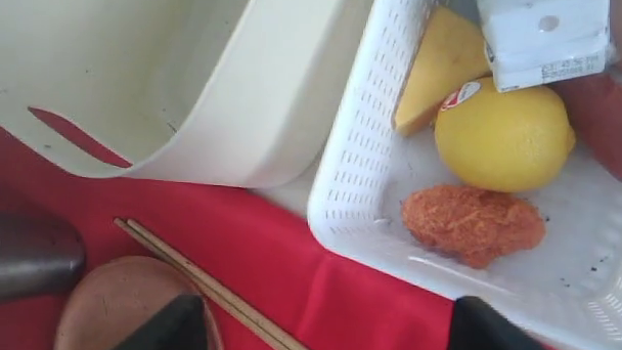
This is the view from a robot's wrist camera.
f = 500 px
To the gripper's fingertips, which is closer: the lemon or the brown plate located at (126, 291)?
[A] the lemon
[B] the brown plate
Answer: A
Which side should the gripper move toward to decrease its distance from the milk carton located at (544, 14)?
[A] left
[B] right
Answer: B
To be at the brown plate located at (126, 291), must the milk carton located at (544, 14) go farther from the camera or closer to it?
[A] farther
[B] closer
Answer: A
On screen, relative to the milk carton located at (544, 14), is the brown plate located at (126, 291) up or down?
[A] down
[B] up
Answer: A
